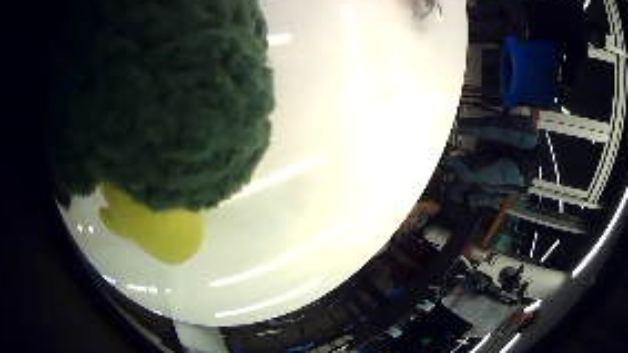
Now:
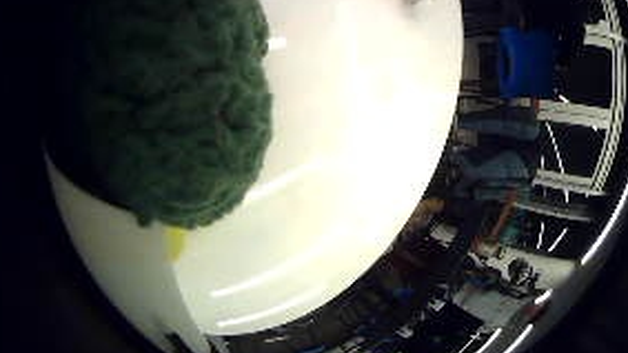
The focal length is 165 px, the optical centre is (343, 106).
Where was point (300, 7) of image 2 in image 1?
[322, 17]
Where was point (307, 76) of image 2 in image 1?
[325, 81]
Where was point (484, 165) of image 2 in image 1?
[481, 171]
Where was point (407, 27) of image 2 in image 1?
[415, 37]
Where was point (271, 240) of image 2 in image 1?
[282, 230]
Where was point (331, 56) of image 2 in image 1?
[347, 63]
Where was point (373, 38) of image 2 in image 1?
[385, 47]
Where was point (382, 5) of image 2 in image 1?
[394, 16]
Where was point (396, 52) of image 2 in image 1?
[404, 60]
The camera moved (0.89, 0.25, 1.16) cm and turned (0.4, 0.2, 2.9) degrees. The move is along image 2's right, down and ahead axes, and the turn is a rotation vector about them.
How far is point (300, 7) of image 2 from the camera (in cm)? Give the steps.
In image 1: (322, 17)
Lens distortion: too large to triangulate
Estimated depth ≈ 9.2 cm
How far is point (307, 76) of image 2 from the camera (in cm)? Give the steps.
In image 1: (325, 81)
Lens distortion: small
With the camera's turn undone = (325, 81) rotated by (-0.4, -0.2, -2.9) degrees = (323, 83)
Parallax in x = 323 - 307 = 16 px
Pixels from centre = 323 - 343 = -20 px
Depth = (focal length · move right - pixels from centre · move ahead) / parallax = (165 · 0.89 - (-20) · 1.16) / 16 = (146.85 - (-23.2)) / 16 = 170.05 / 16 = 10.6 cm
